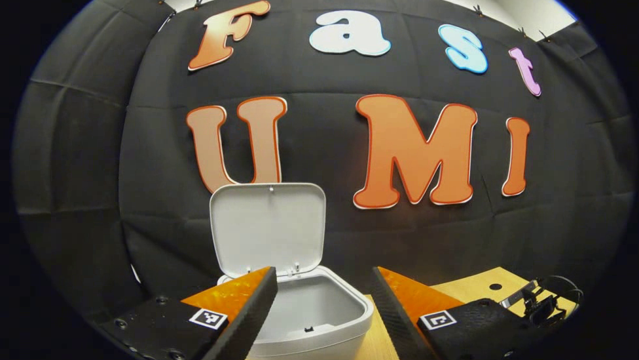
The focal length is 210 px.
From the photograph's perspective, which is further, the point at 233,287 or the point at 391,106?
the point at 391,106

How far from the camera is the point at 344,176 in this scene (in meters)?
0.557

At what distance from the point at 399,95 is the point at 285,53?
37.4cm

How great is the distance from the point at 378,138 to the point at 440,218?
1.121ft

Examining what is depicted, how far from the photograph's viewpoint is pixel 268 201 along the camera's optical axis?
374 millimetres

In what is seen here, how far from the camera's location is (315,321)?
447 millimetres

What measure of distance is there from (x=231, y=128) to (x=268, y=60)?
268mm

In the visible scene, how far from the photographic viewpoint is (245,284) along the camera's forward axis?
0.112 m

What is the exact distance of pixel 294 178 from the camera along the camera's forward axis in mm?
568

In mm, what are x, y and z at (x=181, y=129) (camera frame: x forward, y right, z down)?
(585, -476, -188)

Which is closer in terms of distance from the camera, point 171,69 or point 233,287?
point 233,287

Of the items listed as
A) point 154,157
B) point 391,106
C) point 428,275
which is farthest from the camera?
point 428,275

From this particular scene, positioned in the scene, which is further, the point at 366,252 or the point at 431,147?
the point at 366,252

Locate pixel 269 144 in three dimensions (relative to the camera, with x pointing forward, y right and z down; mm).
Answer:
(512, -127, -100)

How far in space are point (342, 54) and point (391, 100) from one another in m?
0.219

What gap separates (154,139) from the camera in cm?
55.4

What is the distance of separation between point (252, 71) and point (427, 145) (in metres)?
0.576

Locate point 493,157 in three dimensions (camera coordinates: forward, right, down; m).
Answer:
(0.507, 0.568, -0.075)

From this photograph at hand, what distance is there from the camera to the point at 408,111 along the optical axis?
1.653 ft

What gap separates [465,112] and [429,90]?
0.136 meters

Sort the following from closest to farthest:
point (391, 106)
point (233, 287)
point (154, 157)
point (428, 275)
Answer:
point (233, 287) < point (391, 106) < point (154, 157) < point (428, 275)

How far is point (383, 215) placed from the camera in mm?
571

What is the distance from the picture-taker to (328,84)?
0.527 meters
